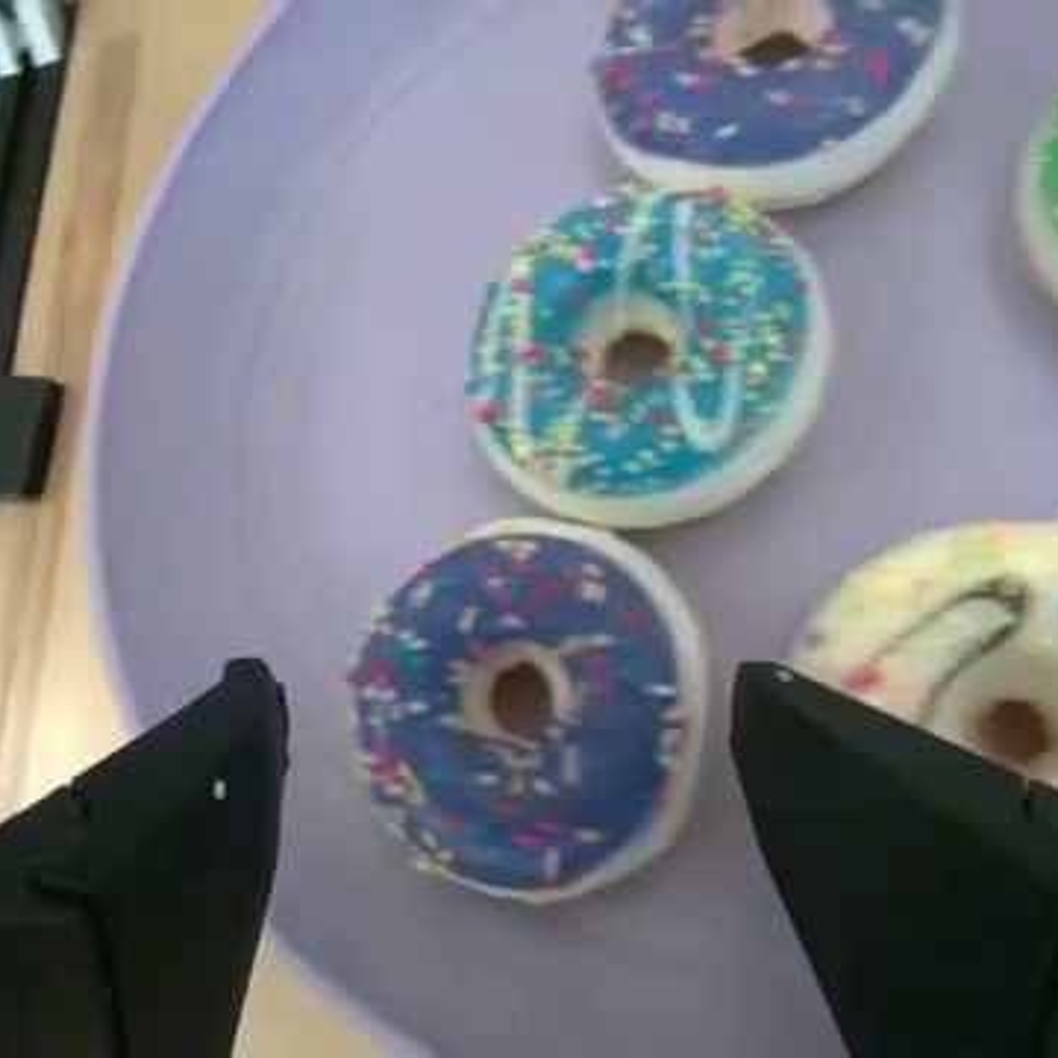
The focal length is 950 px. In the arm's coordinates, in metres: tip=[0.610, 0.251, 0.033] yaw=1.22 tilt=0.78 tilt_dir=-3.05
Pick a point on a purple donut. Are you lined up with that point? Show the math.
Purple donut: at (527, 706)
Where the gripper would land if lowered straight down: (541, 707)
Offset right in the picture ~ -0.002 m
Offset up in the picture ~ 0.000 m
Picture right, in the arm's axes = (cos(yaw), sin(yaw)) = (cos(1.22), sin(1.22)) = (0.344, 0.939)
Picture up, in the arm's axes = (-sin(yaw), cos(yaw)) = (-0.939, 0.344)
Move = offset right * picture right + offset up * picture up = -0.002 * (0.344, 0.939) + 0.000 * (-0.939, 0.344) = (-0.001, -0.002) m
Goal = tip + move = (0.610, 0.251) + (-0.001, -0.002) = (0.609, 0.249) m
Length of the move = sqrt((-0.001)**2 + (-0.002)**2) = 0.002 m
Lined up (within 0.02 m)? 0.002 < 0.02, so yes
